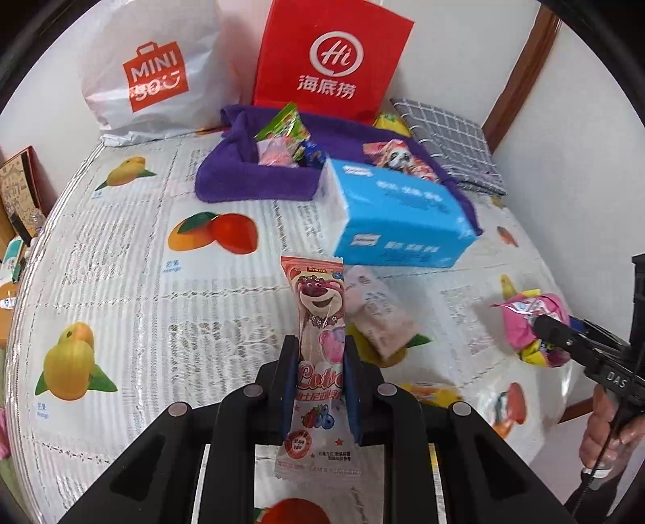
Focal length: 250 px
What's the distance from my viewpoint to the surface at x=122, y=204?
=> About 19.6 centimetres
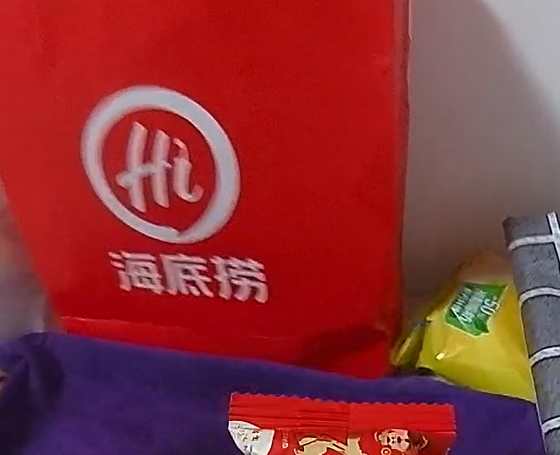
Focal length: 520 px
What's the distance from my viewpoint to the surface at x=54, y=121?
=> About 25.1 centimetres
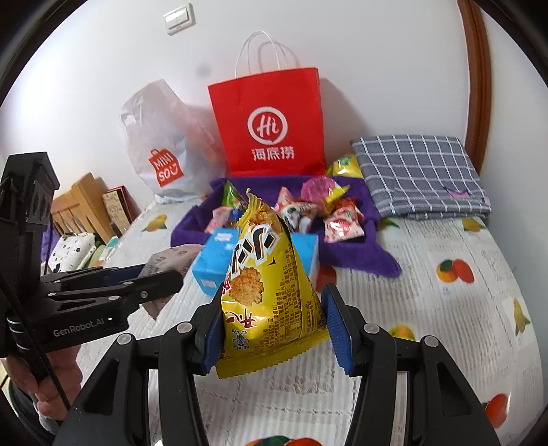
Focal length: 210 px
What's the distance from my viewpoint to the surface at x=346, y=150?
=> About 51.1 centimetres
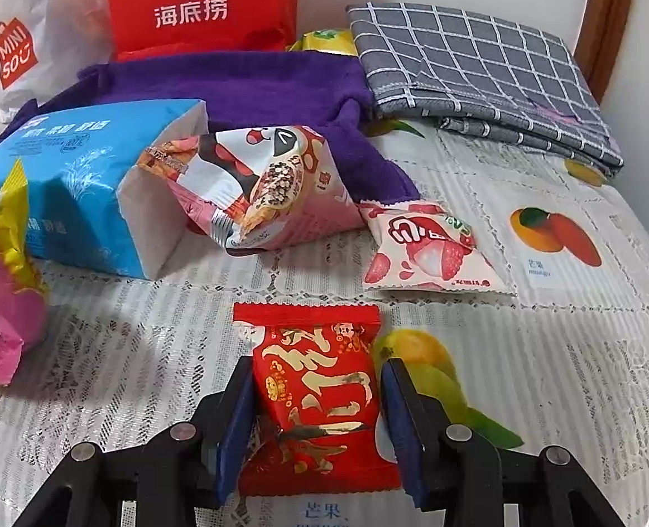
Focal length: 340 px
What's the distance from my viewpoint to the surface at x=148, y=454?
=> About 6.2 centimetres
